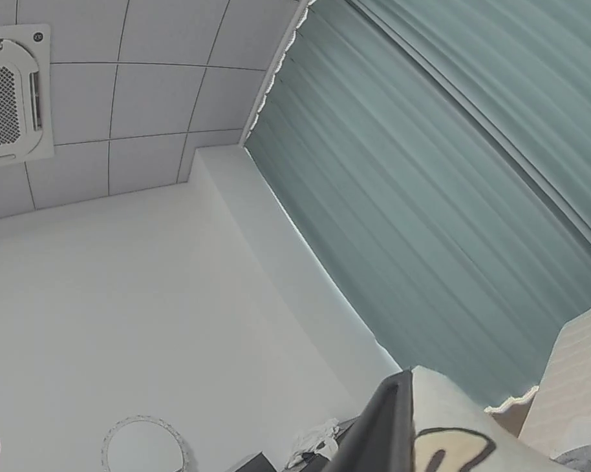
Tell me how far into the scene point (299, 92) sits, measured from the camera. 7.8 feet
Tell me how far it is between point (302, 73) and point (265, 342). 6.4 feet
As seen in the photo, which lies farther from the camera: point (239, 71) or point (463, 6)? Point (239, 71)
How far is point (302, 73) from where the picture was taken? 7.5 feet
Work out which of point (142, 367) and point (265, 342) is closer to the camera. Point (142, 367)
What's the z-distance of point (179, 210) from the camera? 9.5 feet
